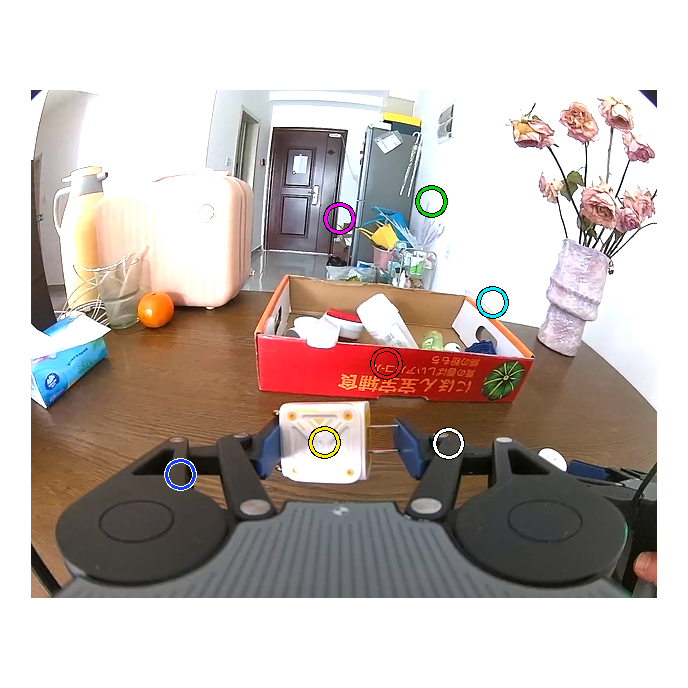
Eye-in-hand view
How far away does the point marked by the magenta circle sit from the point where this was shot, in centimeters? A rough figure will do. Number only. 427
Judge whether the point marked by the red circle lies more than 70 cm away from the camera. No
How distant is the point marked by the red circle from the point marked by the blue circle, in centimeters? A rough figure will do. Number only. 24
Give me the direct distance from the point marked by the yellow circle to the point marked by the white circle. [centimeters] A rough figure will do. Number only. 6
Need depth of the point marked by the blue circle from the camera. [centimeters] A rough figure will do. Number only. 7
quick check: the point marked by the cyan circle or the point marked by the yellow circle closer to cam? point marked by the yellow circle
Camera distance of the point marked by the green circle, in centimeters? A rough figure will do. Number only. 211
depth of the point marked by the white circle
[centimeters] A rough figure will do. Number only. 10
